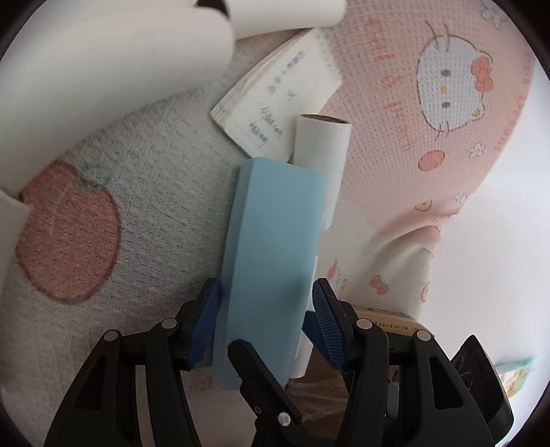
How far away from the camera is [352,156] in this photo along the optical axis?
9.76 inches

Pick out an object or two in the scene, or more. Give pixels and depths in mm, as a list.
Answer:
- light blue case (272,248): 126 mm

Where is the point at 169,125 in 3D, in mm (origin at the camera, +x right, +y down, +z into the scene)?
(-51, -51, 86)

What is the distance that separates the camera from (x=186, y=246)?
0.11 meters

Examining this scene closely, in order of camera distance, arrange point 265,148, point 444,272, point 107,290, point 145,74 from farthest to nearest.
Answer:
point 444,272 → point 265,148 → point 107,290 → point 145,74

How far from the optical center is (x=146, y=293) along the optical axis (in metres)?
0.09

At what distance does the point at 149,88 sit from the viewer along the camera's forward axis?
0.152ft

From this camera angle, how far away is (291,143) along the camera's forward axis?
0.516 feet

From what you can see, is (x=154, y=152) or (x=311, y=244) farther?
(x=311, y=244)

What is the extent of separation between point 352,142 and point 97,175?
0.831 feet

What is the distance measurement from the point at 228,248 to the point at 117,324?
0.256ft

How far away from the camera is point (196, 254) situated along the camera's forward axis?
11.5 cm

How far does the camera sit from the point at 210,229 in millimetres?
122

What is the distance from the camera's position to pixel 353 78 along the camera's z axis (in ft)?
0.53

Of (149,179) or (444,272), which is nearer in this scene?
(149,179)

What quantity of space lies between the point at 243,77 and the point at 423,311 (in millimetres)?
625

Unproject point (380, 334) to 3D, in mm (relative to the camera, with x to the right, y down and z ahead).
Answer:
(43, 42, 68)

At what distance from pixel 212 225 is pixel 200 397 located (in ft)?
0.43
